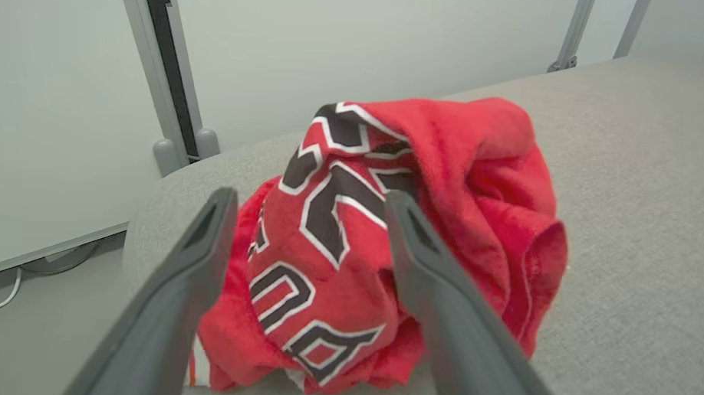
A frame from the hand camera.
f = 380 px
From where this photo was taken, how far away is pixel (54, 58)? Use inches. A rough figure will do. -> The depth is 20 inches.
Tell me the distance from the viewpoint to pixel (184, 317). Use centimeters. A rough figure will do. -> Roughly 7 centimeters from the viewpoint.
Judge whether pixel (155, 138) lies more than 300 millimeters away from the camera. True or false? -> true
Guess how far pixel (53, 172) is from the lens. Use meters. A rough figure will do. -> Somewhere near 0.59 meters.
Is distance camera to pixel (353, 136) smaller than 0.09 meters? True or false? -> false
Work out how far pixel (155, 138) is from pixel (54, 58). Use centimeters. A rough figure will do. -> approx 20 centimeters
